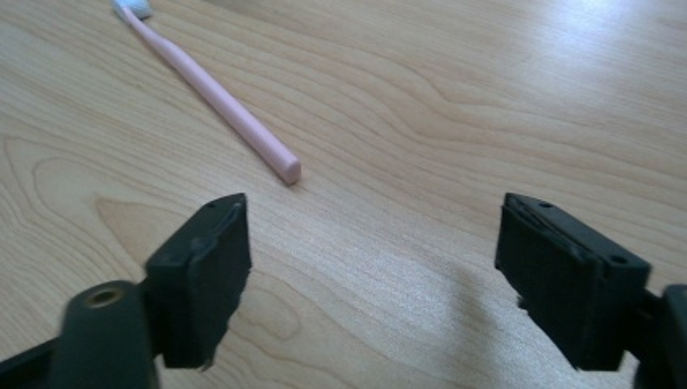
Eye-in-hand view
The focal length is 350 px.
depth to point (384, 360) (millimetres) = 110
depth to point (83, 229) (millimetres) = 141
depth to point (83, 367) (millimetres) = 48
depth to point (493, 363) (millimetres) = 108
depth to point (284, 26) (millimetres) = 202
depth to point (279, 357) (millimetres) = 112
